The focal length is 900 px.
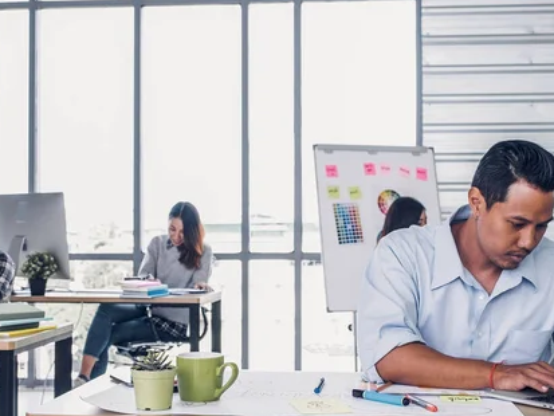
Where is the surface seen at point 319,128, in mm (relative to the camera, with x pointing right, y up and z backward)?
(271, 503, -5647)

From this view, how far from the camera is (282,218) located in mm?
5645

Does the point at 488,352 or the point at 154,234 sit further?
the point at 154,234

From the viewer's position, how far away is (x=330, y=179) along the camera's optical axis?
450cm

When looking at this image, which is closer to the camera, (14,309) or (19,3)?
(14,309)

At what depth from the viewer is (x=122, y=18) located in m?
5.77

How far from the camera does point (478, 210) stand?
6.63ft

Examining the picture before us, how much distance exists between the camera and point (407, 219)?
437cm

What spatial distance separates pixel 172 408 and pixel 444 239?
802mm

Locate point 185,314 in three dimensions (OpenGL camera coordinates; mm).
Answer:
(-503, -588, -4954)

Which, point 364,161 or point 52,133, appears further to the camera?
point 52,133

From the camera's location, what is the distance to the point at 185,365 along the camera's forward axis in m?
1.64

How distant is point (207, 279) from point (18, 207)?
1130 millimetres

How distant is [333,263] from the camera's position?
4.43 metres

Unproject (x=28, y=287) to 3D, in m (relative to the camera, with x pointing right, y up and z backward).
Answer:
(-1.36, -0.44, -4.93)

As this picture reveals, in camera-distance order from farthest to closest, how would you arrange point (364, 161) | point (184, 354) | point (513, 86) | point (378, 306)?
1. point (513, 86)
2. point (364, 161)
3. point (378, 306)
4. point (184, 354)

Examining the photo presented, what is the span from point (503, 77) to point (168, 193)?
7.27 feet

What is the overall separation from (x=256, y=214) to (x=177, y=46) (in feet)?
3.91

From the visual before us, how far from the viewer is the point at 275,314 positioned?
5.62 meters

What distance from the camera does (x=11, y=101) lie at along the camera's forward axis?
19.3 feet

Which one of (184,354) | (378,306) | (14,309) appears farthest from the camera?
(14,309)

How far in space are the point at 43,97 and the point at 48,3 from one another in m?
0.60

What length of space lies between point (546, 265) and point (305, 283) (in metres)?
3.54
